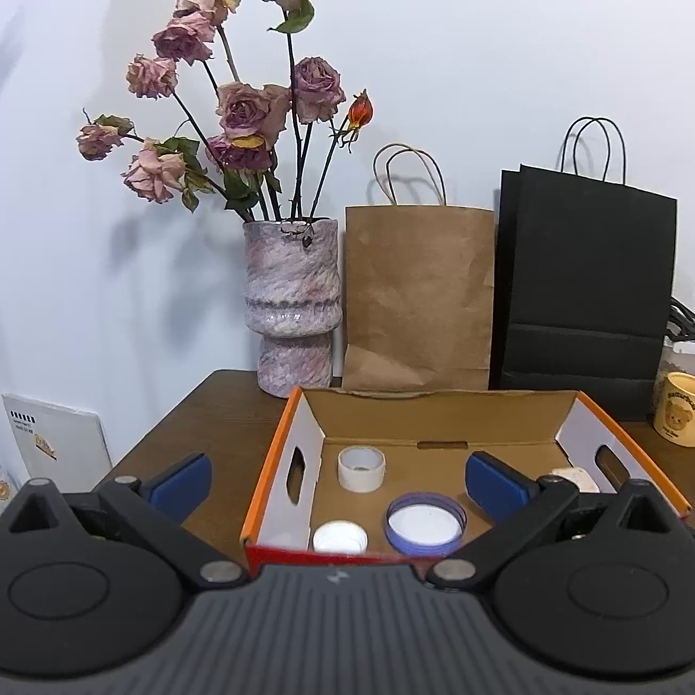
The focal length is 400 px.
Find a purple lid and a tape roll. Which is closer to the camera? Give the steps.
Purple lid: at (425, 523), depth ≈ 30.5 cm
Tape roll: at (361, 468), depth ≈ 37.0 cm
Comparison: 30.5 < 37.0
Closer: purple lid
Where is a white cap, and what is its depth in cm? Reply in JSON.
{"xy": [340, 538], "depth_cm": 27.6}
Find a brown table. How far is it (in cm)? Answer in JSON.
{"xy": [214, 411], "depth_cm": 50.0}
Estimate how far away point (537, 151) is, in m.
0.469
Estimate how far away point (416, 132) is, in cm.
49.3
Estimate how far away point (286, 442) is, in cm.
32.2
